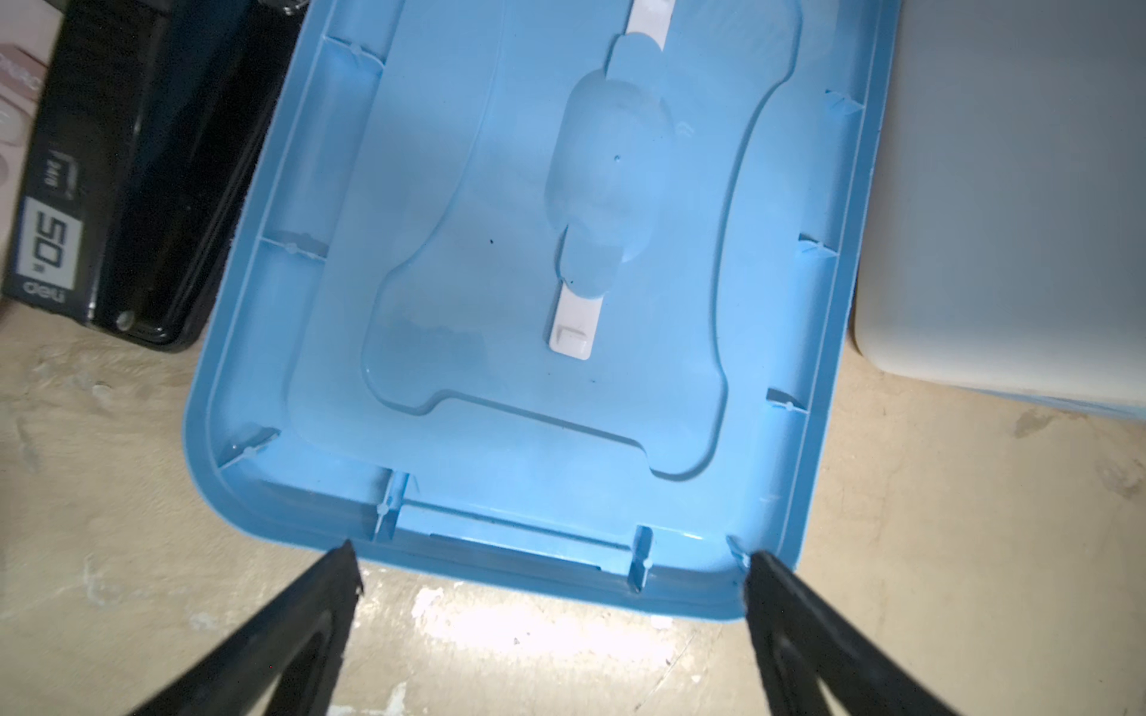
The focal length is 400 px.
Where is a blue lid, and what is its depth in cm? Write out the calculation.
Location: (511, 155)
Edge pixels: (244, 212), (846, 320)
Size in the image = sqrt((846 - 244)^2 + (320 - 212)^2) = 612 px
True size ≈ 25.5 cm
Depth = focal length * true size / size in the image = 400 * 25.5 / 612 = 16.7 cm
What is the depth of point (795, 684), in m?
0.078
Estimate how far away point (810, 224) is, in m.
0.201
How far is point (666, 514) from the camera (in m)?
0.177
